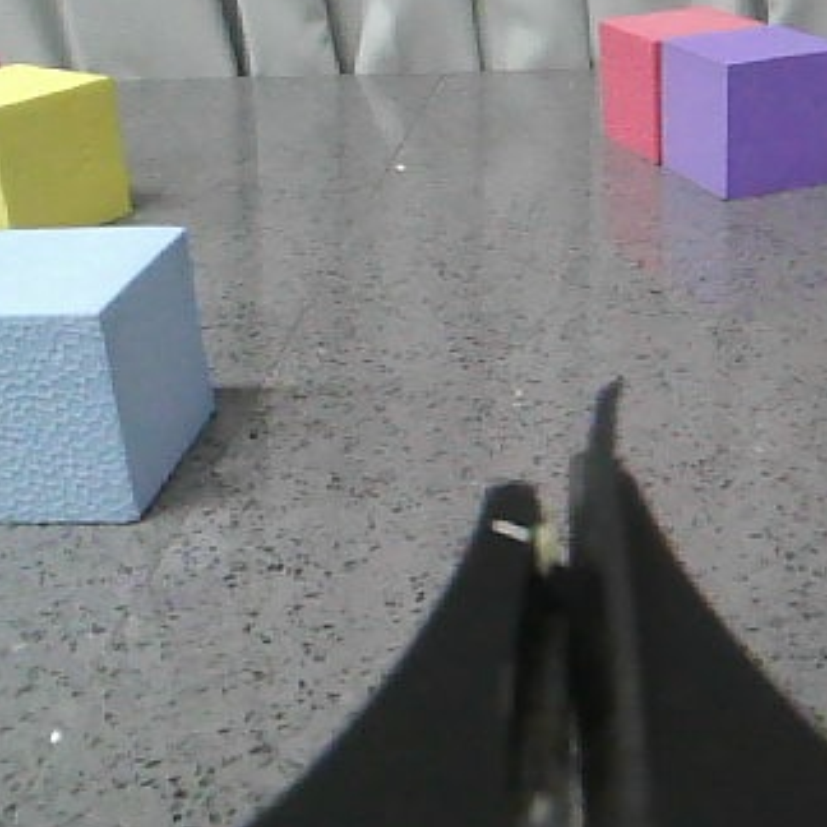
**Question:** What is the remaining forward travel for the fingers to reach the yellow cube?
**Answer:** Looks like 377 mm.

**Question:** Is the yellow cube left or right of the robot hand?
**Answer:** I'd say left.

